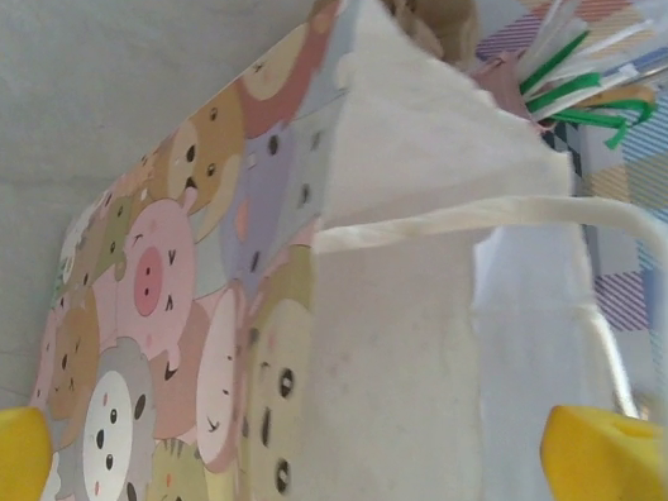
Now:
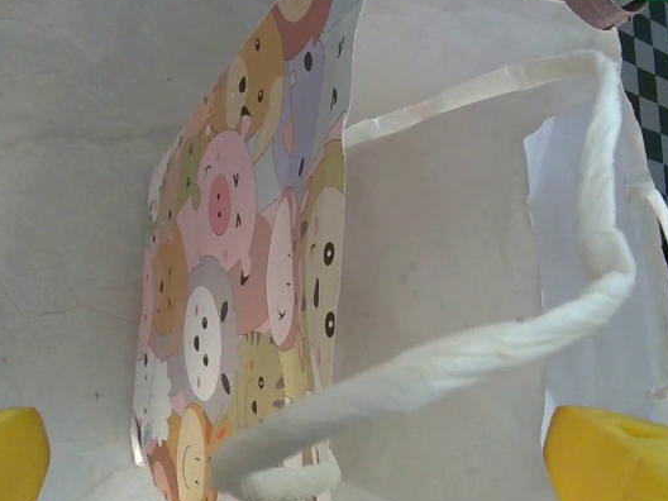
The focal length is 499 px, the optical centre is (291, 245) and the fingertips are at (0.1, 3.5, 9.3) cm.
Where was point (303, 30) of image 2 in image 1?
[270, 111]
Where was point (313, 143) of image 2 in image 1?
[272, 239]
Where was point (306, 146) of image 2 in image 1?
[263, 239]
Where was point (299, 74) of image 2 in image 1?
[260, 156]
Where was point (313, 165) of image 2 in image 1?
[271, 265]
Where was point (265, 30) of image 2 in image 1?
[224, 102]
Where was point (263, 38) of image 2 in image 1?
[221, 109]
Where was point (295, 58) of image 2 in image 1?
[257, 139]
